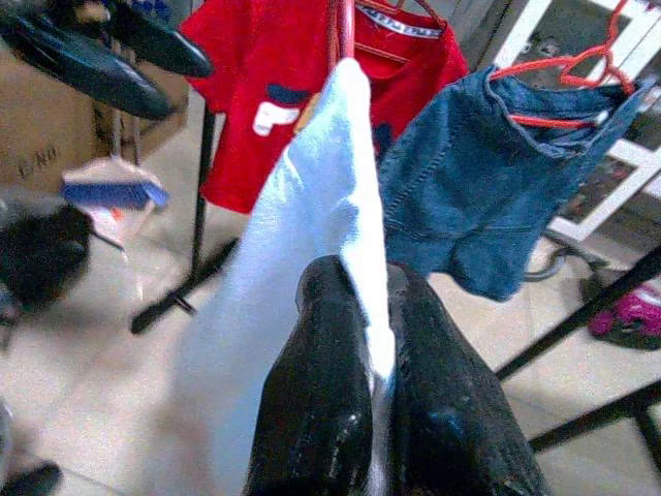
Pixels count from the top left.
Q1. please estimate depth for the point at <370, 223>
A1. approx. 79 mm

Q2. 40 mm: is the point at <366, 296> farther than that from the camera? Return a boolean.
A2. true

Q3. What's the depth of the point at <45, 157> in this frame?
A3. approx. 1001 mm

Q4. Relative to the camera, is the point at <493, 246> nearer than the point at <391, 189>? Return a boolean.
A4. false

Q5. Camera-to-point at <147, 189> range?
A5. approx. 1109 mm

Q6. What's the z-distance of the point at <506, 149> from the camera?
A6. approx. 463 mm

